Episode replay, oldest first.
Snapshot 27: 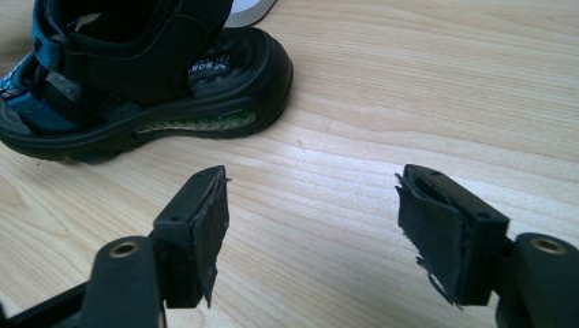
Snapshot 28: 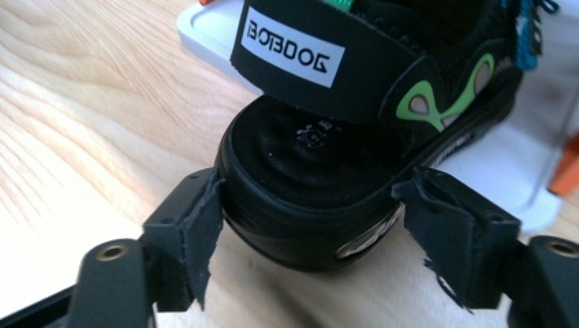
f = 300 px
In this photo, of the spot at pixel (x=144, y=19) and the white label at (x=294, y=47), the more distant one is the spot at pixel (x=144, y=19).
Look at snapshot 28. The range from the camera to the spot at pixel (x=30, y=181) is 14.3 cm.
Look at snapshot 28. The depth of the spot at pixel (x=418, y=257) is 12.6 cm.
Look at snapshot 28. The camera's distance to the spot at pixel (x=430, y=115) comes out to 8.6 cm.
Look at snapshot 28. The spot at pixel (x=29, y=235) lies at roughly 12.8 cm from the camera.
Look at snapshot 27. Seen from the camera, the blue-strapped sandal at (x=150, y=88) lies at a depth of 15.5 cm.
